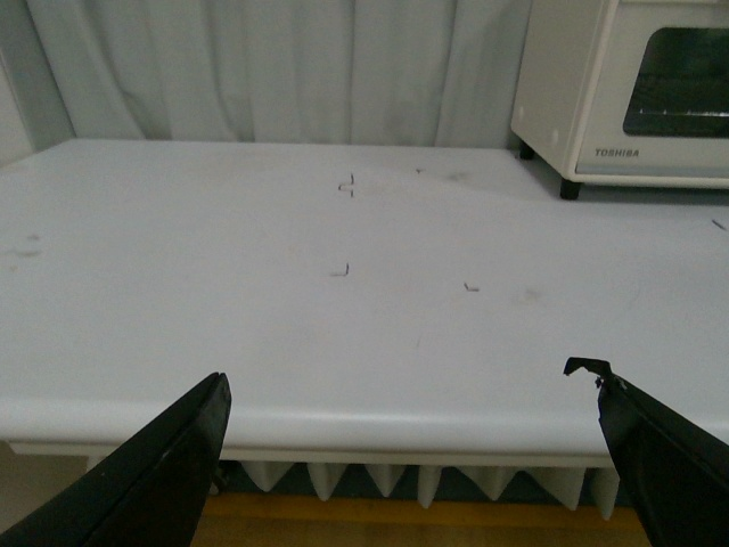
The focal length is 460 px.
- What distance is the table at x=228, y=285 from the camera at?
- Looks like 37.1 cm.
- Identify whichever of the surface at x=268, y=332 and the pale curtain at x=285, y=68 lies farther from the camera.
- the pale curtain at x=285, y=68
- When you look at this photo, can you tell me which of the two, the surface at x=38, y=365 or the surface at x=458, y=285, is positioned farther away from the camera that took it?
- My answer is the surface at x=458, y=285.
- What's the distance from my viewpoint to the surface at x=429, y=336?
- Depth: 32.1 cm.
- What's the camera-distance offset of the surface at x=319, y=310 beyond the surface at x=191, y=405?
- 25.8 cm behind.
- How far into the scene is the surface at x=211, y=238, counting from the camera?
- Roughly 44.1 cm from the viewpoint.
